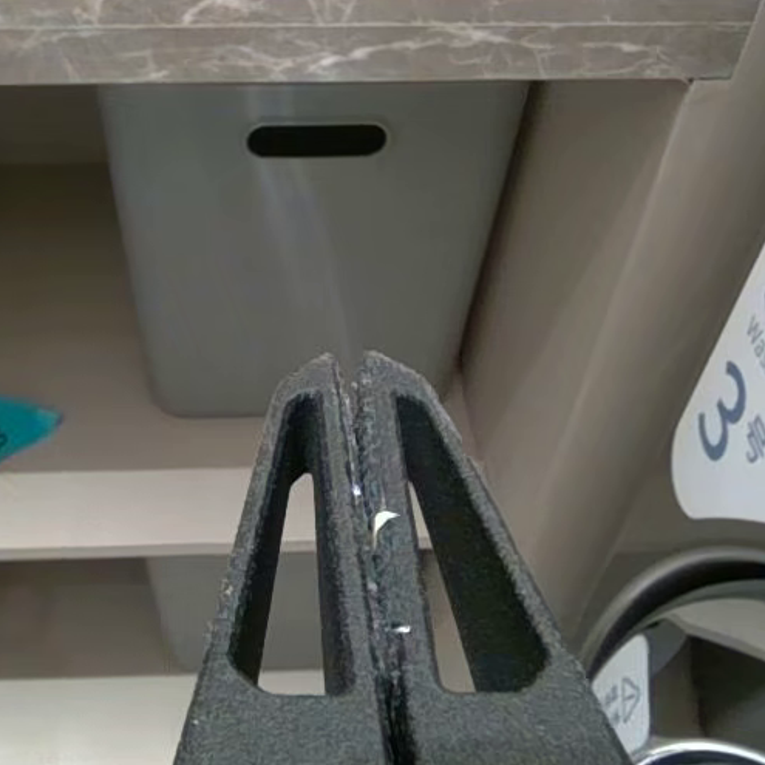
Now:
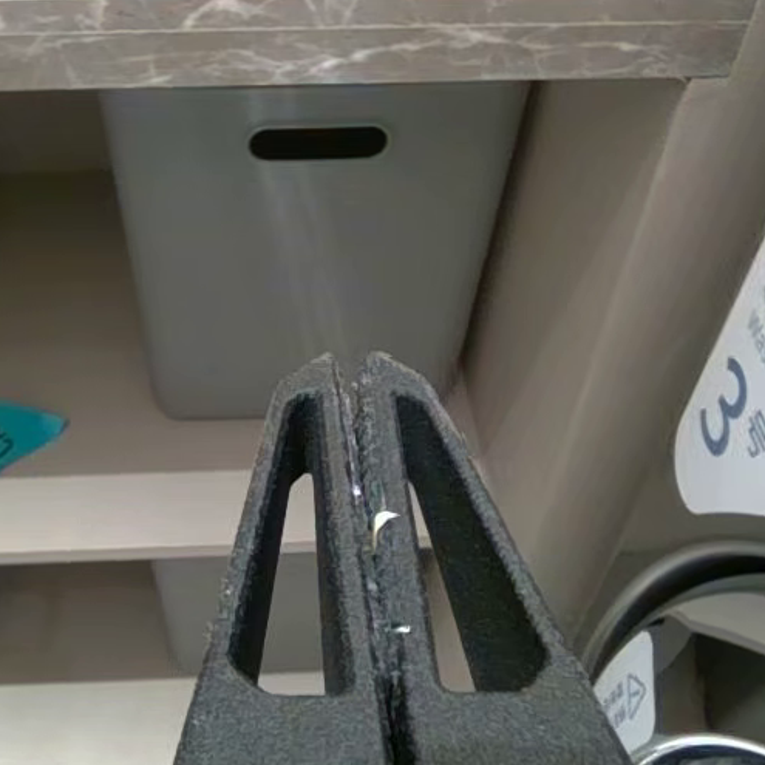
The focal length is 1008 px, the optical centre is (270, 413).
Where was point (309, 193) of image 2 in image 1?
[307, 191]
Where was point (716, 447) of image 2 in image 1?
[714, 452]
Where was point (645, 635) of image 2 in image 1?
[640, 639]
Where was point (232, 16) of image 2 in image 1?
[231, 11]
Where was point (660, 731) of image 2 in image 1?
[655, 735]
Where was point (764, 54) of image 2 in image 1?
out of view
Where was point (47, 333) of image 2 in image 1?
[42, 328]
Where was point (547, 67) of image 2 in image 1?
[549, 67]
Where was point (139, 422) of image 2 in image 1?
[134, 419]
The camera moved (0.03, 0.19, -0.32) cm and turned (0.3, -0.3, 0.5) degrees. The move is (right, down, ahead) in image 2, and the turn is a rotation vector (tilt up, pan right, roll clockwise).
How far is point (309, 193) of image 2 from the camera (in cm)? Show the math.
Match in image 1: (307, 191)
Lens distortion: small
With the camera's turn undone = (307, 191) rotated by (-0.3, 0.3, -0.5) degrees = (310, 196)
Shift in y = 196 - 193 = 3 px, too small to triangulate
Depth: about 60.7 cm
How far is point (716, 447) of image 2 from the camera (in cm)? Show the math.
Match in image 1: (714, 452)
Lens distortion: small
With the camera's turn undone = (714, 452) rotated by (-0.3, 0.3, -0.5) degrees = (721, 453)
Shift in y = 453 - 447 = 6 px, too small to triangulate
Depth: about 39.5 cm
